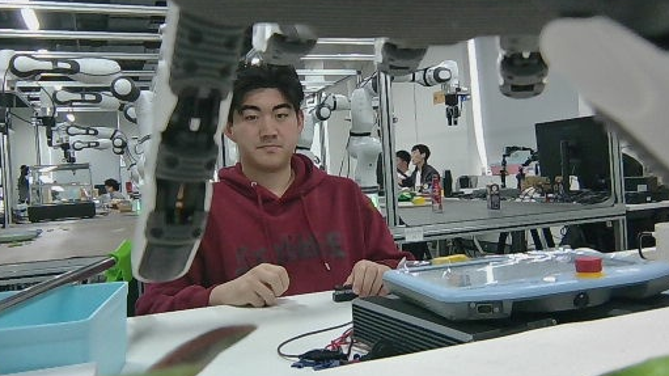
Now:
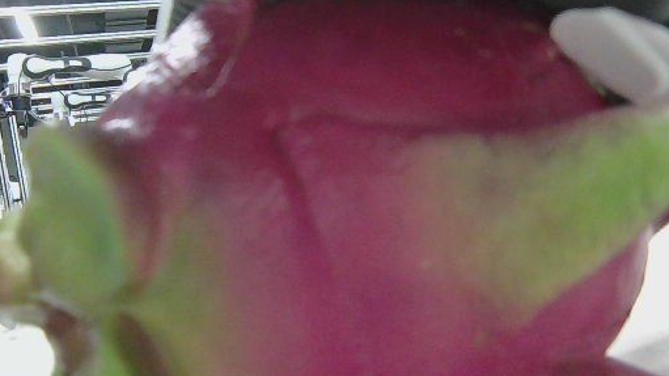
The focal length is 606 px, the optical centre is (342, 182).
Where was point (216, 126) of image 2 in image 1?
out of view
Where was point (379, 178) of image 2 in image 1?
out of view
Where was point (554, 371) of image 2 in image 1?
out of view
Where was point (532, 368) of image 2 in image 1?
out of view
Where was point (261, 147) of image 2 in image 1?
out of view
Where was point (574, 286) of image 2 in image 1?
out of view
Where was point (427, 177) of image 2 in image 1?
out of view
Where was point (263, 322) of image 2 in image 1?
out of view
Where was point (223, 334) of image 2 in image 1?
out of view
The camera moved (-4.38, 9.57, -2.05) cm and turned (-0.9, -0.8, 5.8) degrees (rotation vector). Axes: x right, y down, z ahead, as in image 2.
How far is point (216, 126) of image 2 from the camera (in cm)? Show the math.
Match in image 1: out of view, so can't triangulate
Depth ≈ 8.5 cm
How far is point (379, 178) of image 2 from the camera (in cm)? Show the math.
Match in image 1: out of view, so can't triangulate
Depth ≈ 8.2 cm
